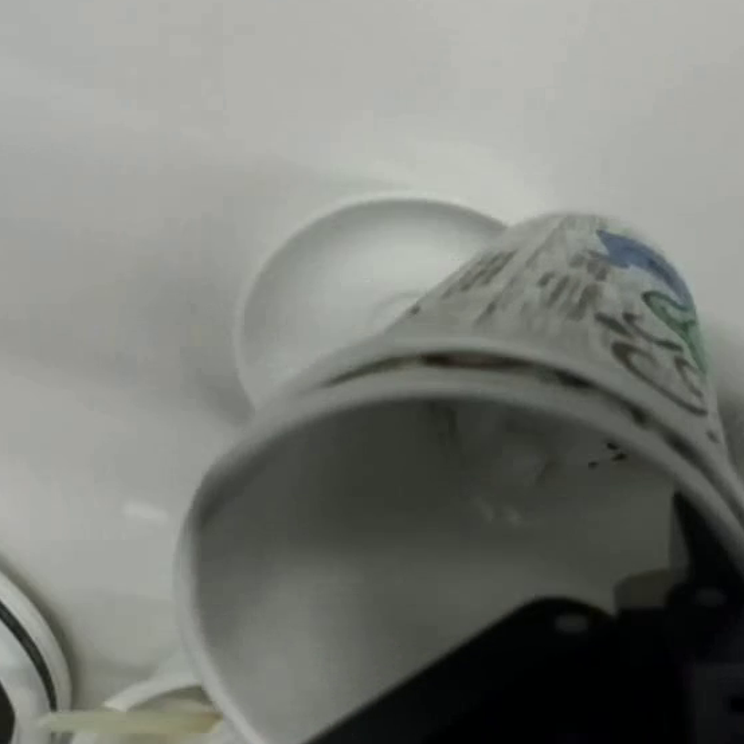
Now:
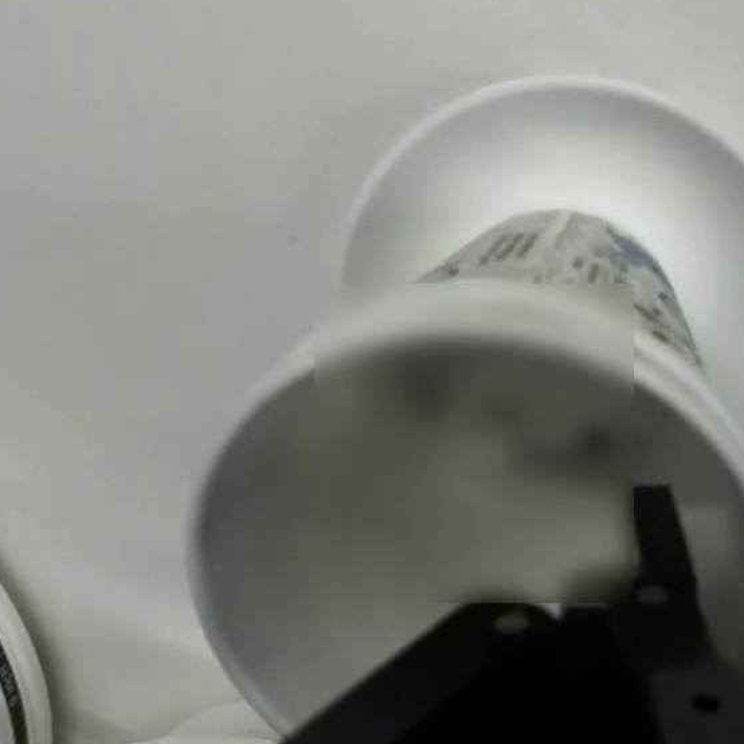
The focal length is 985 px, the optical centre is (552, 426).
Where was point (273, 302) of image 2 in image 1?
[187, 349]
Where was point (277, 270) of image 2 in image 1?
[186, 326]
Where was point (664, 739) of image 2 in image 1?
on the gripper
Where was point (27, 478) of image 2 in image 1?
[11, 496]
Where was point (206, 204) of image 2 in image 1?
[120, 286]
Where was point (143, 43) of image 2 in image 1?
[46, 175]
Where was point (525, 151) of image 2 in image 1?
[365, 232]
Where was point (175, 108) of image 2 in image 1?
[82, 219]
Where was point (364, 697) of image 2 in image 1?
on the gripper
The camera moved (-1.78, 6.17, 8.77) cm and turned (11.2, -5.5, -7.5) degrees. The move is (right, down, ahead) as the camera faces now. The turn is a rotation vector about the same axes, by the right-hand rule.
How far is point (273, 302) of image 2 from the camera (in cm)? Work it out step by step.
In image 1: (187, 349)
Lens distortion: small
With the camera's turn undone = (187, 349) rotated by (-11.2, 5.5, 7.5) degrees = (292, 502)
Disparity in y = 502 − 302 = 200 px
Pixels from centre = 502 − 426 = 76 px
Depth = (focal length × move down − pixels from centre × move ahead) / disparity = (985 × 6.17 − 76 × 8.77) / 200 = (6077.45 − 666.52) / 200 = 5410.93 / 200 = 27.1 cm
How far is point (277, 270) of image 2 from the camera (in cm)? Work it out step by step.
In image 1: (186, 326)
Lens distortion: small
With the camera's turn undone = (186, 326) rotated by (-11.2, 5.5, 7.5) degrees = (295, 480)
Disparity in y = 480 − 270 = 210 px
Pixels from centre = 480 − 426 = 54 px
Depth = (focal length × move down − pixels from centre × move ahead) / disparity = (985 × 6.17 − 54 × 8.77) / 210 = (6077.45 − 473.58) / 210 = 5603.87 / 210 = 26.7 cm
